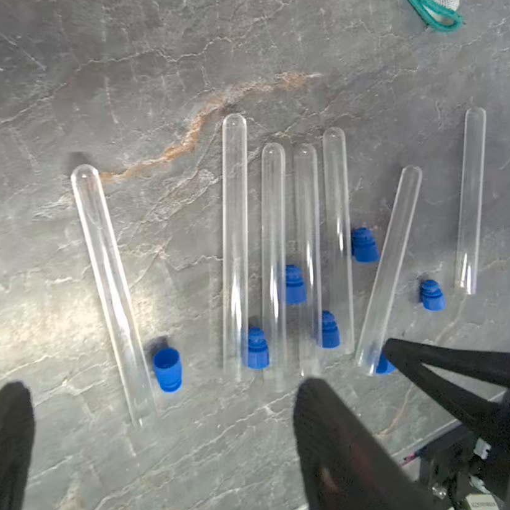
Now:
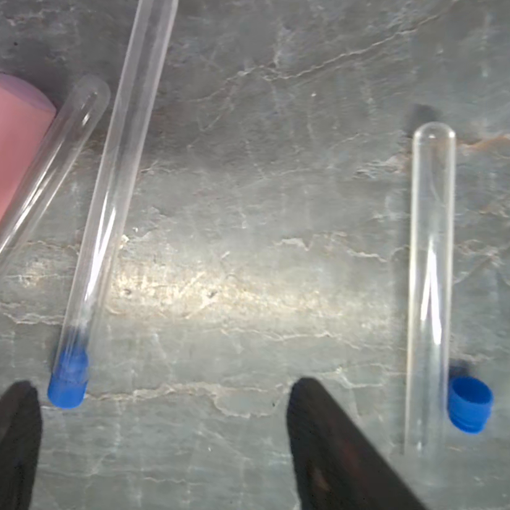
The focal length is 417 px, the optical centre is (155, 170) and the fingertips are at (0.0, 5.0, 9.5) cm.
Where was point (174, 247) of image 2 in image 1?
out of view
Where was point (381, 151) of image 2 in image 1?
[51, 194]
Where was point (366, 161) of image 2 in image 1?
[41, 205]
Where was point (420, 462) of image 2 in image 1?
[152, 429]
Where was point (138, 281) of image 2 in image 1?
out of view
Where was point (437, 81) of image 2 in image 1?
[81, 132]
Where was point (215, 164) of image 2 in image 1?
out of view
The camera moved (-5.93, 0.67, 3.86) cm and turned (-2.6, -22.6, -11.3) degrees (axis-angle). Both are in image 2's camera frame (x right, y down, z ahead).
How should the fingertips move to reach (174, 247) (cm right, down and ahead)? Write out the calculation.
Same point in image 1: out of view, so can't triangulate
Depth ≈ 17.0 cm
Right of the camera ≈ 0.8 cm
Down from the camera ≈ 2.9 cm
From the fingertips = (right, down, depth) − fingertips = (0.8, 2.9, 17.0) − (0.0, 5.0, 9.5) = (0.8, -2.1, 7.5) cm
Between the fingers? no
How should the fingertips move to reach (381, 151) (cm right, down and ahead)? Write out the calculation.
Same point in image 1: (51, 194)
Lens distortion: small
With the camera's turn undone = (51, 194) rotated by (2.6, 22.6, 11.3) degrees = (216, 170)
Disparity in x = 216 − 381 = -165 px
Pixels from centre = 216 − 155 = 61 px
Depth = (focal length × move right − pixels from centre × move ahead) / disparity = (417 × (-5.93) − 61 × 3.86) / (-165) = (-2472.81 − 235.46) / (-165) = -2708.27 / (-165) = 16.4 cm
Right of the camera = (x − centre x) × depth / focal length = (381 − 155) × 16.4 / 417 = 8.9 cm
Down from the camera = (y − centre y) × depth / focal length = (151 − 170) × 16.4 / 417 = -0.7 cm
From the fingertips = (right, down, depth) − fingertips = (8.9, -0.7, 16.4) − (0.0, 5.0, 9.5) = (8.9, -5.7, 6.9) cm
Between the fingers? no
